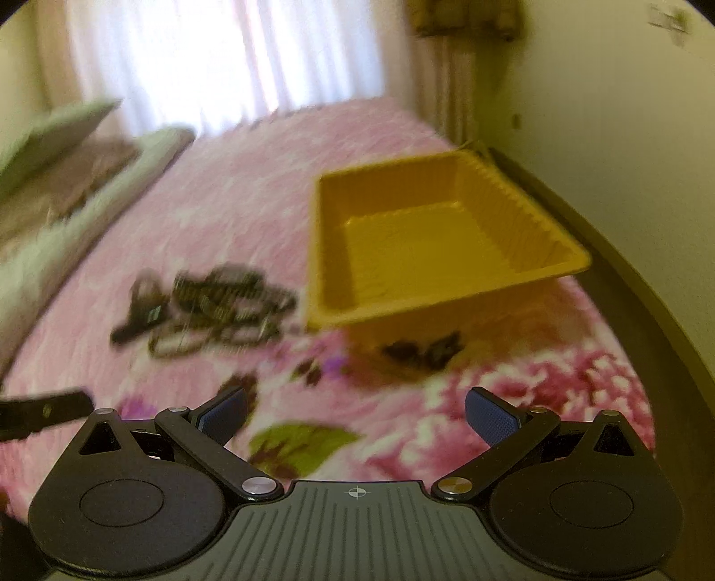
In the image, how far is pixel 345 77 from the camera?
5.388 ft

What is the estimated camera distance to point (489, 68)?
1.620 meters

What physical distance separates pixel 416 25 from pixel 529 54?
65.5 cm

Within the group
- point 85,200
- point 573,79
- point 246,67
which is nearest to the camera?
point 85,200

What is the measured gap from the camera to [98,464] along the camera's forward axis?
50mm

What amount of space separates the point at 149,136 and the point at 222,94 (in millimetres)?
1046

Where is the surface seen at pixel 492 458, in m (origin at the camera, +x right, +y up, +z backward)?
(0.030, -0.033, -0.065)

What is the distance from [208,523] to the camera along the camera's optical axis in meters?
0.043

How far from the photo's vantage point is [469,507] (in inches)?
1.96

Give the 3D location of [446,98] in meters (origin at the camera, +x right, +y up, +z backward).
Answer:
(0.552, 1.299, -1.743)

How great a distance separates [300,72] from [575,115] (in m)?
1.500

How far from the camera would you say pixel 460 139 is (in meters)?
1.953

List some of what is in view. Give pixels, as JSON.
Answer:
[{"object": "empty orange plastic tray", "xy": [446, 250]}]

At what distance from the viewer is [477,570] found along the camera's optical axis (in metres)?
0.035

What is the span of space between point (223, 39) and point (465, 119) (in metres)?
1.585

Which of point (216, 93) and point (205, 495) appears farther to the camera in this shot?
point (216, 93)

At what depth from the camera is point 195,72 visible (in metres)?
1.464

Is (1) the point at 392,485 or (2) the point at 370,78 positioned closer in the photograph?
(1) the point at 392,485
